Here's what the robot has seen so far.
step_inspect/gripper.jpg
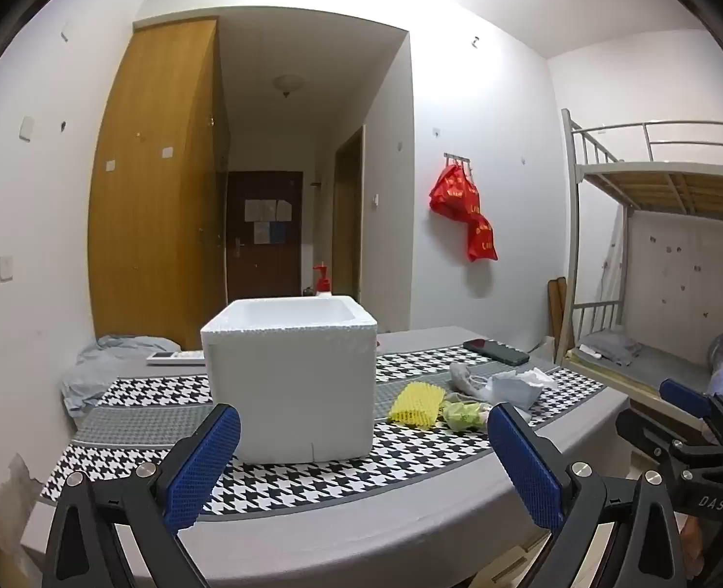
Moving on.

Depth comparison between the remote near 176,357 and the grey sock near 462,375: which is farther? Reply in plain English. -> My answer is the remote.
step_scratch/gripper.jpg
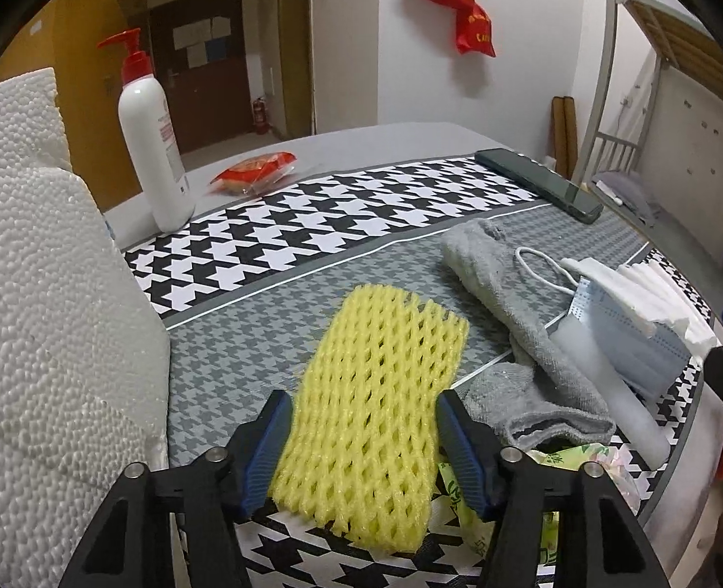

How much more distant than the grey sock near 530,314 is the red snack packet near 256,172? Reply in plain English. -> About 0.12 m further away.
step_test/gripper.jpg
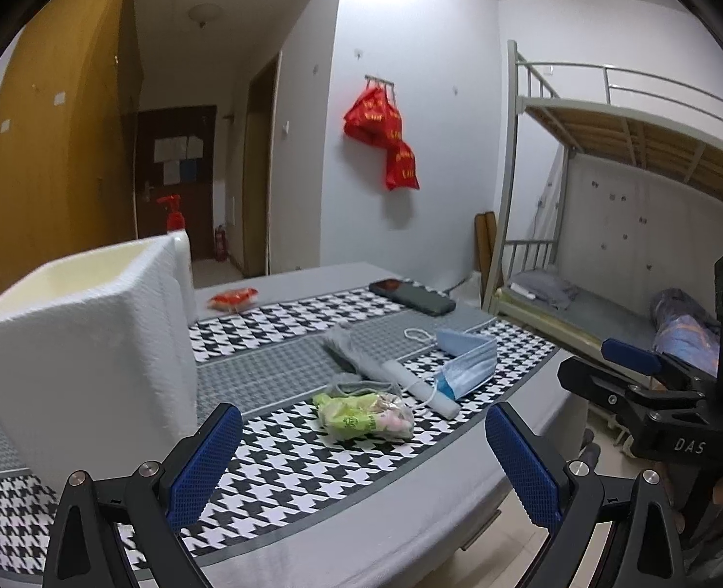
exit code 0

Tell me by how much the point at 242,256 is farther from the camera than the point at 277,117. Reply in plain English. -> That's about 1.13 m.
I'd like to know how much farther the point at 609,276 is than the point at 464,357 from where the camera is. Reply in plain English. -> Around 1.28 m, I think.
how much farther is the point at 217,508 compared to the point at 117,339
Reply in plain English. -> I'd say 0.04 m.
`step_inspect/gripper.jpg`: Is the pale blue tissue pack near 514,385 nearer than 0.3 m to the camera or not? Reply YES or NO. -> NO
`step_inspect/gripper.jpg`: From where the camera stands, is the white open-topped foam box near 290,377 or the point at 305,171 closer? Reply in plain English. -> That's the white open-topped foam box near 290,377.
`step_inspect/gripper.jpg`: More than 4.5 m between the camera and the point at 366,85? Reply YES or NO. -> NO
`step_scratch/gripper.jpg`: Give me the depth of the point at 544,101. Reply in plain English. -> Around 1.39 m.
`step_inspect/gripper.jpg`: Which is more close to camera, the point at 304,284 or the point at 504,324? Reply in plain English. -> The point at 504,324 is nearer.
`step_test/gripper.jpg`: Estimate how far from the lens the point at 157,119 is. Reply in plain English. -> The camera is 2.56 m from the point at 157,119.
